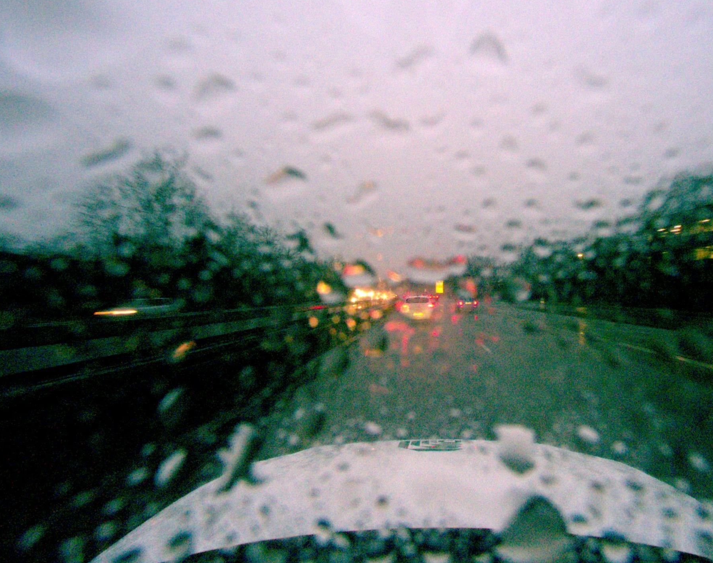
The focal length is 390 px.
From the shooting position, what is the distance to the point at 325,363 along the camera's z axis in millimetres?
8849

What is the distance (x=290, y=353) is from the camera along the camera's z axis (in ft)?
33.1

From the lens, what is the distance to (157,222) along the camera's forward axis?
3852 centimetres

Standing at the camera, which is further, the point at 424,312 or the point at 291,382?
the point at 424,312

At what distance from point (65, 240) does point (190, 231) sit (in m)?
11.2

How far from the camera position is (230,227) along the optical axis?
51432mm

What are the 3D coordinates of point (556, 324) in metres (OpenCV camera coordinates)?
(13.18, 2.82, 23.55)

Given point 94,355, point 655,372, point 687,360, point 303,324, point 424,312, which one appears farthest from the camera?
point 424,312

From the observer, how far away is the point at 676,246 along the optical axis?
27.2m

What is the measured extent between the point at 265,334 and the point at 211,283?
137ft

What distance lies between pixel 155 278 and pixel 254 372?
3638cm

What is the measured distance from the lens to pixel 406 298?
19153 millimetres

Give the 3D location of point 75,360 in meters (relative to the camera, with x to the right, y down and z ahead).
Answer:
(-3.17, 0.92, 5.09)

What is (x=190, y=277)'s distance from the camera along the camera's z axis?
41195 millimetres

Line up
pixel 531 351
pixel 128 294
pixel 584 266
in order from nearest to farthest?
pixel 531 351 → pixel 584 266 → pixel 128 294

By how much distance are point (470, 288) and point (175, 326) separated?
87.0 feet

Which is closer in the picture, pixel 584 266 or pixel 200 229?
pixel 584 266

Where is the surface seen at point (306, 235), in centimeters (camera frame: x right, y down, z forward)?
(-139, -135, 1214)

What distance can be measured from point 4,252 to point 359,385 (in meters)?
35.6

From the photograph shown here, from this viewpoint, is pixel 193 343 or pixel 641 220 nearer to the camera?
pixel 193 343

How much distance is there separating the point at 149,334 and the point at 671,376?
318 inches

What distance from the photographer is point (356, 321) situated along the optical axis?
2124 centimetres

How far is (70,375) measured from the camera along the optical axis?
4613 mm
